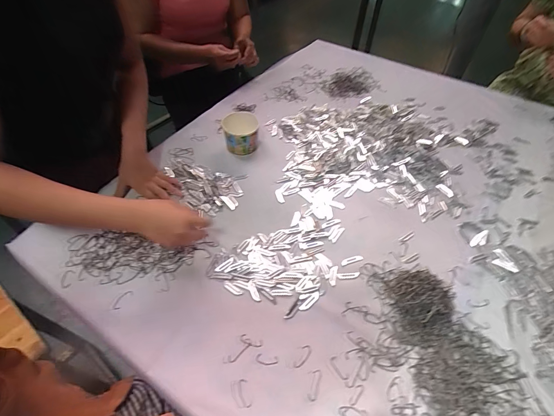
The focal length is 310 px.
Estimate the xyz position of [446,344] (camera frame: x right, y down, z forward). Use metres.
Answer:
(0.267, 0.215, 0.482)

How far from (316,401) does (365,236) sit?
312 mm

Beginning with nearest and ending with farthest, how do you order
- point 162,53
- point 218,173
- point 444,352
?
1. point 444,352
2. point 218,173
3. point 162,53

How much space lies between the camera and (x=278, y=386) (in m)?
0.443

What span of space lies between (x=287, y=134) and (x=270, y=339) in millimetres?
532

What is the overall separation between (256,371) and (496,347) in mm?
380

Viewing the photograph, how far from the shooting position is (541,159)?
79.1cm

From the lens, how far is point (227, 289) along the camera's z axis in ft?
1.762

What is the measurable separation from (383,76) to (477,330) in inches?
33.71

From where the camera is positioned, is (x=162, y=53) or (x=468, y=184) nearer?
(x=468, y=184)

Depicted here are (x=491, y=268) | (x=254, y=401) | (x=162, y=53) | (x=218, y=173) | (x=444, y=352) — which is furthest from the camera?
(x=162, y=53)

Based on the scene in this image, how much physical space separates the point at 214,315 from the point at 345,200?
14.35 inches

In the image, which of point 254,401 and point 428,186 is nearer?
point 254,401

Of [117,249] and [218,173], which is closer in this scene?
[117,249]

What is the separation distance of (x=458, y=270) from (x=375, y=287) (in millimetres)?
168

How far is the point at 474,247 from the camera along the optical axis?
0.610 meters

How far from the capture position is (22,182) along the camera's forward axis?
1.318 ft

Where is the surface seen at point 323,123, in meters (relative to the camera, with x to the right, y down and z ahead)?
(0.129, -0.238, 0.858)

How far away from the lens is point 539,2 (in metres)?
1.021

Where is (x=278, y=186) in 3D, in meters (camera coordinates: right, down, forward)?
(0.002, -0.048, 0.702)

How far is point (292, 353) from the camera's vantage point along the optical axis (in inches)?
18.60

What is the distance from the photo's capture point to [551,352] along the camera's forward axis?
0.478 metres

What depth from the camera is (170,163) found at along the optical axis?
29.16 inches
